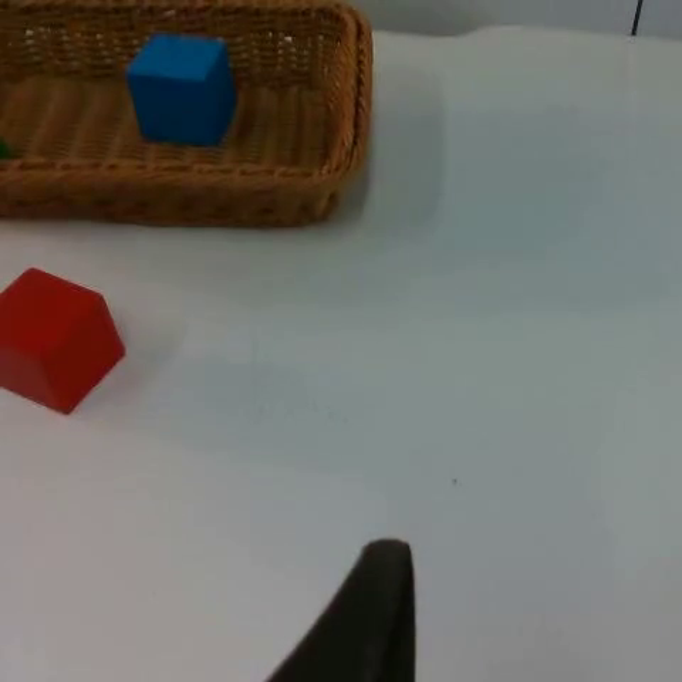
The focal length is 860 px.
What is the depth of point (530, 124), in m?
0.65
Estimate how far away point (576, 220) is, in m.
0.58
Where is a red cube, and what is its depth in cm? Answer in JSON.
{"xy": [61, 344], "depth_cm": 43.6}
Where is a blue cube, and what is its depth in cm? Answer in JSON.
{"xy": [181, 81], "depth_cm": 55.0}
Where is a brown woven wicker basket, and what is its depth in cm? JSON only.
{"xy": [291, 149], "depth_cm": 58.8}
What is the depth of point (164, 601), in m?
0.40
